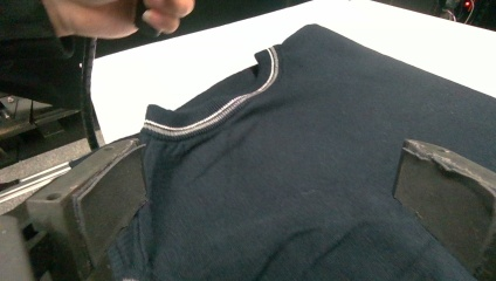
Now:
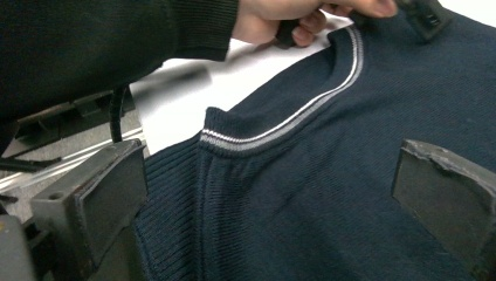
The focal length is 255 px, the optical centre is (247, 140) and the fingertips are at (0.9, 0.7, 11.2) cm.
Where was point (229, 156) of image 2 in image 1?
[163, 139]
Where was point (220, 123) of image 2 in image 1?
[158, 116]
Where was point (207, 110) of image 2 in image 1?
[148, 107]
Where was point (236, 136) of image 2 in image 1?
[171, 125]
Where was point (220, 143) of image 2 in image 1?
[157, 129]
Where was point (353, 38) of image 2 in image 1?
[272, 56]
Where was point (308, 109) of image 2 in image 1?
[229, 107]
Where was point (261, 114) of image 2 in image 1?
[192, 111]
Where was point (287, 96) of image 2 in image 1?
[215, 98]
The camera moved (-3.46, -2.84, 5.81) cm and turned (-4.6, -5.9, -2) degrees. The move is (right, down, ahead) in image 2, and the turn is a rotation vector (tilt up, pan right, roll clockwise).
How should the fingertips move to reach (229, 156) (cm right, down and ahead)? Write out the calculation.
Match in image 1: (163, 139)
Lens distortion: small
With the camera's turn undone = (163, 139) rotated by (4.6, 5.9, 2) degrees = (191, 116)
Shift in y = 116 - 156 = -40 px
Pixels from centre = 116 - 140 = -24 px
Depth = (focal length * move down - pixels from centre * move ahead) / shift = (255 * (-2.84) - (-24) * 5.81) / (-40) = (-724.2 - (-139.44)) / (-40) = -584.76 / (-40) = 14.6 cm
Right of the camera = (x - centre x) * depth / focal length = (229 - 247) * 14.6 / 255 = -1.0 cm
Down from the camera = (y - centre y) * depth / focal length = (156 - 140) * 14.6 / 255 = 0.9 cm
From the fingertips = (right, down, depth) - fingertips = (-1.0, 0.9, 14.6) - (0.9, 0.7, 11.2) = (-1.9, 0.2, 3.4) cm
If I closed now, would that point be between the fingertips? no
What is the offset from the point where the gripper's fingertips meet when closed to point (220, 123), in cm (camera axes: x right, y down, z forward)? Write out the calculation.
Match in image 1: (158, 116)
Lens distortion: small
With the camera's turn undone = (158, 116) rotated by (4.6, 5.9, 2) degrees = (187, 94)
Shift in x = 187 - 220 = -33 px
Pixels from centre = 187 - 247 = -60 px
Depth = (focal length * move right - pixels from centre * move ahead) / shift = (255 * (-3.46) - (-60) * 5.81) / (-33) = (-882.3 - (-348.6)) / (-33) = -533.7 / (-33) = 16.2 cm
Right of the camera = (x - centre x) * depth / focal length = (220 - 247) * 16.2 / 255 = -1.7 cm
Down from the camera = (y - centre y) * depth / focal length = (123 - 140) * 16.2 / 255 = -1.1 cm
From the fingertips = (right, down, depth) - fingertips = (-1.7, -1.1, 16.2) - (0.9, 0.7, 11.2) = (-2.6, -1.8, 5.0) cm
If I closed now, would that point be between the fingertips? no
